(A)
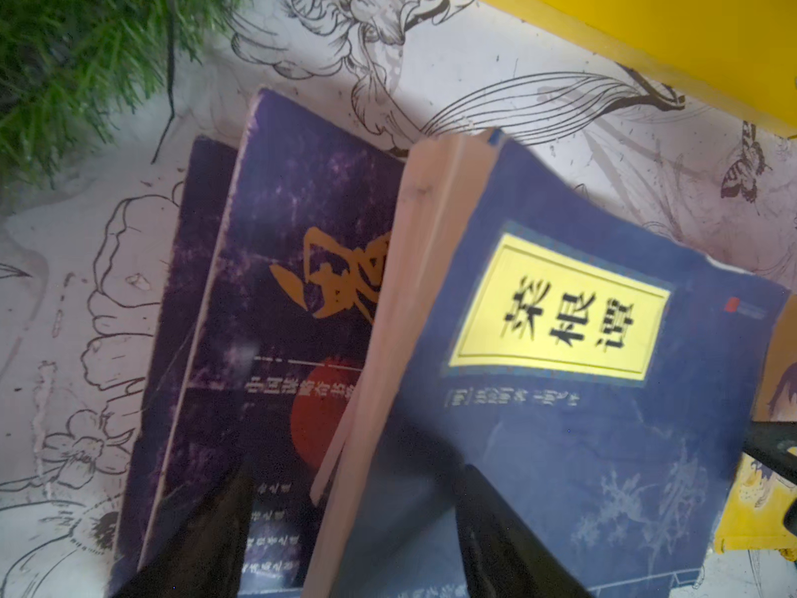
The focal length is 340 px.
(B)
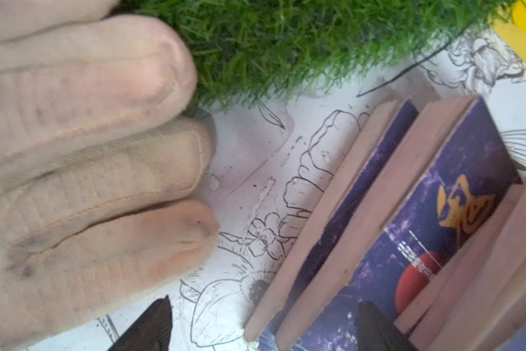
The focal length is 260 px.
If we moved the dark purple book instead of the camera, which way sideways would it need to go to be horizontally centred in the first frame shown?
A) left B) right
B) right

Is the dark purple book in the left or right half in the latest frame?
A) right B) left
A) right

